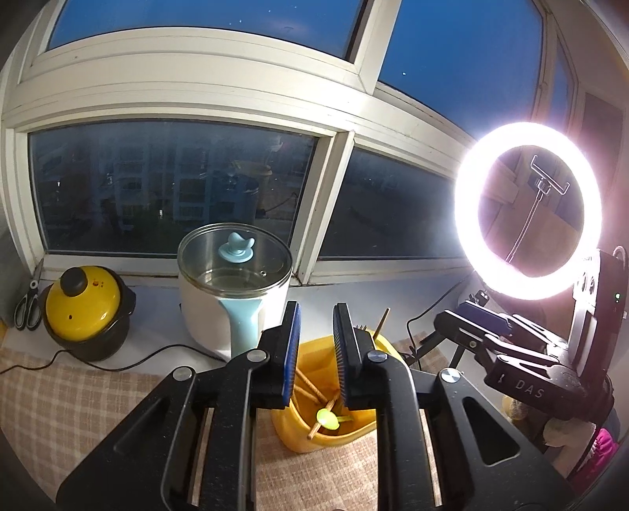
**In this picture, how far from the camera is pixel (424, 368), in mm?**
About 408 mm.

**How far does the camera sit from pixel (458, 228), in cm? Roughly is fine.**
About 31 cm.

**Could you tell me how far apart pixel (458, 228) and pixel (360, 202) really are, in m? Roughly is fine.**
About 0.27 m.

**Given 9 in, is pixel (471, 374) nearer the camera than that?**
No.

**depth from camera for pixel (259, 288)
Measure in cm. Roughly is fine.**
About 28 cm.

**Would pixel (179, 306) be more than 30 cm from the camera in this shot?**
Yes.

